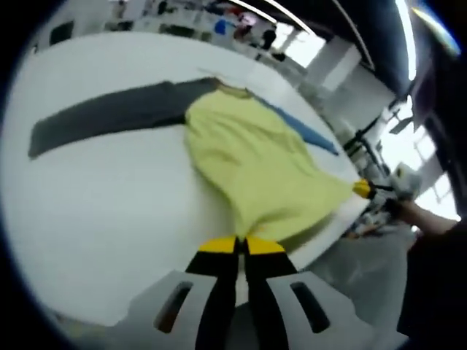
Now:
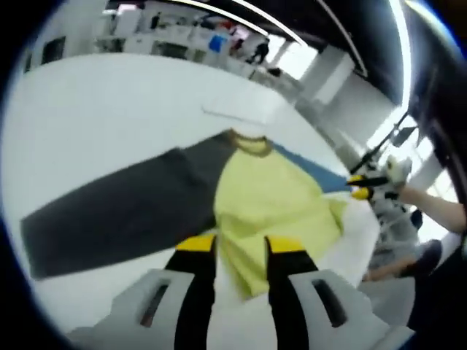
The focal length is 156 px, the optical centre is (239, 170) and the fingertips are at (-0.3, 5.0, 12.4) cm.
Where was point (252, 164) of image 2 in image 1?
[229, 101]
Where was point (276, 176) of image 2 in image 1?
[253, 115]
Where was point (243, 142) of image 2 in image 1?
[225, 87]
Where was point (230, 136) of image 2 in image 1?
[212, 81]
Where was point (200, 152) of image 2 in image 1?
[186, 86]
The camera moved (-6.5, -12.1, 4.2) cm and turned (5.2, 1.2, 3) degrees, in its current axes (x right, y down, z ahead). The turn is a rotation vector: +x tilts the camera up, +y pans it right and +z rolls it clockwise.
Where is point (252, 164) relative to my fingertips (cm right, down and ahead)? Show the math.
Match in image 1: (229, 101)
Lens distortion: too large to triangulate
Depth by eye ≈ 32.3 cm
Right of the camera = (x − centre x) × depth ÷ focal length = (252 − 239) × 32.3 ÷ 156 = 2.7 cm
Down from the camera = (y − centre y) × depth ÷ focal length = (164 − 170) × 32.3 ÷ 156 = -1.2 cm
Offset = (right, down, depth) − fingertips = (2.7, -1.2, 32.3) − (-0.3, 5.0, 12.4) = (3.0, -6.2, 19.9) cm
Between the fingers? no
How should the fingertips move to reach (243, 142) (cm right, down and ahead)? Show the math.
Match in image 1: (225, 87)
Lens distortion: too large to triangulate
Depth by eye ≈ 35.7 cm
Right of the camera = (x − centre x) × depth ÷ focal length = (243 − 239) × 35.7 ÷ 156 = 0.9 cm
Down from the camera = (y − centre y) × depth ÷ focal length = (142 − 170) × 35.7 ÷ 156 = -6.4 cm
Offset = (right, down, depth) − fingertips = (0.9, -6.4, 35.7) − (-0.3, 5.0, 12.4) = (1.2, -11.4, 23.3) cm
Between the fingers? no
